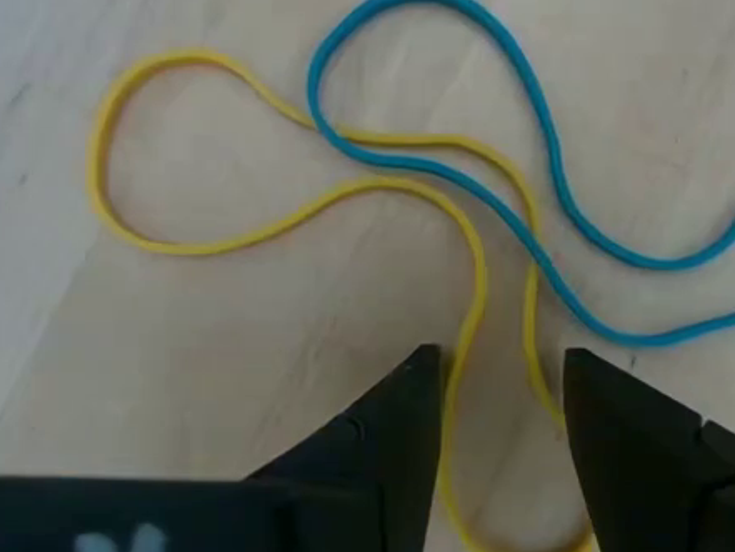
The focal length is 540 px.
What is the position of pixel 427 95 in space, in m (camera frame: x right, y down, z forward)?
(0.012, -0.035, 0.103)

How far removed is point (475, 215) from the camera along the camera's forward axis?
0.337 feet

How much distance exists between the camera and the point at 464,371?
0.104 meters

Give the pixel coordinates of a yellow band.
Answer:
[199, 157]

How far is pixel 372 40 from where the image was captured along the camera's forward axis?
0.104 m

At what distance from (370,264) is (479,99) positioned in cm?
3.8

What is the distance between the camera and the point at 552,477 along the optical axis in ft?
0.334

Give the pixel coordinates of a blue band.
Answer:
[599, 242]

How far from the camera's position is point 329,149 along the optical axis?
105 mm

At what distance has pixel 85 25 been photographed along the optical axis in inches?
4.29

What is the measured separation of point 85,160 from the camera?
10.9cm

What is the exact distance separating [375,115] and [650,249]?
0.196 feet

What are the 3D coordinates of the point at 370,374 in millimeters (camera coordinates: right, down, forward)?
(1, 19, 105)

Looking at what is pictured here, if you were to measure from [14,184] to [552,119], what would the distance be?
0.338ft

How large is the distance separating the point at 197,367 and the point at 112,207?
3.4cm

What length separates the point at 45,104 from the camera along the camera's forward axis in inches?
4.32
